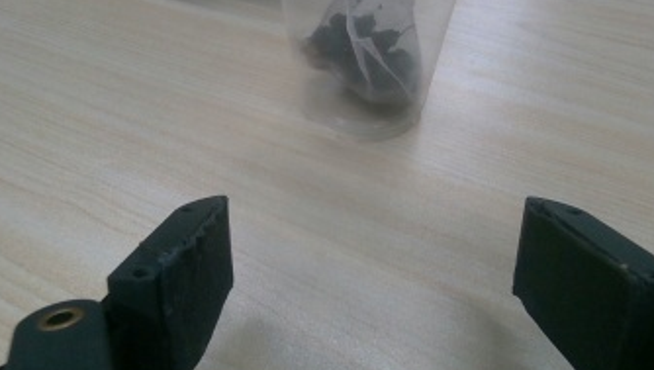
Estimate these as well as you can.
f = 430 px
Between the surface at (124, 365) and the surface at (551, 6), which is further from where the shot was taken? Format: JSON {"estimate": "surface at (551, 6)"}
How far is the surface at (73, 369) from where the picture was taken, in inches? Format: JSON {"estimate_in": 2.0}
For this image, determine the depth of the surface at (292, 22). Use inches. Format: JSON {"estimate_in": 5.2}
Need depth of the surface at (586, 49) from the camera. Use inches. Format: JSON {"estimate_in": 7.7}
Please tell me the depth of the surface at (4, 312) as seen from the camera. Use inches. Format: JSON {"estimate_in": 4.4}
